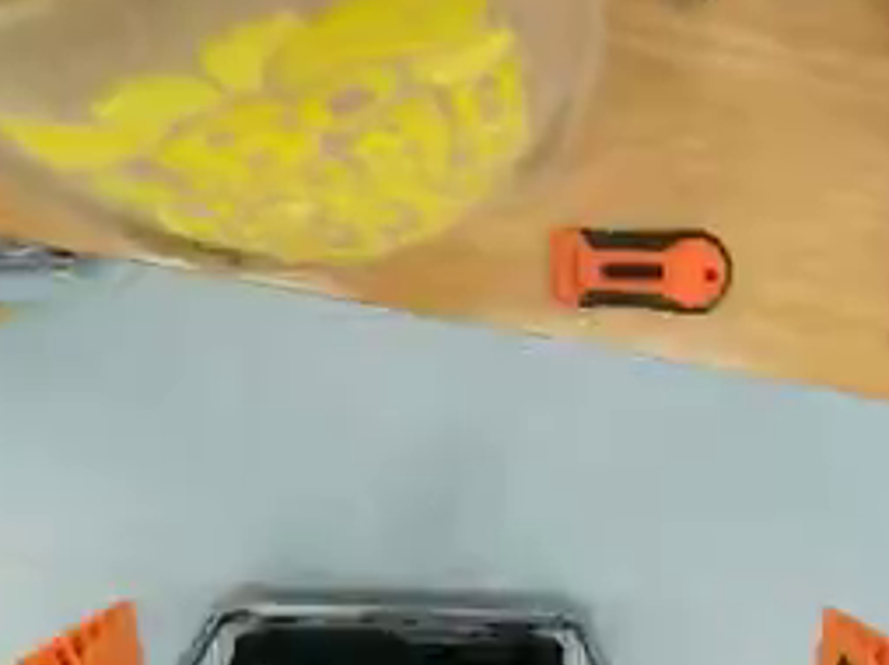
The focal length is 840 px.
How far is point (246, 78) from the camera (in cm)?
22.3
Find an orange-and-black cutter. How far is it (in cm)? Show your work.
Location: (642, 274)
Edge pixels: (551, 271), (729, 271)
Apparent size = 729 − 551 = 178 px
Real size ≈ 10.6 cm
Distance from the camera = focal length × real size ÷ apparent size = 840 × 10.6 ÷ 178 = 50.0 cm
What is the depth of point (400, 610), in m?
1.221
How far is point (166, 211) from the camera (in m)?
0.295
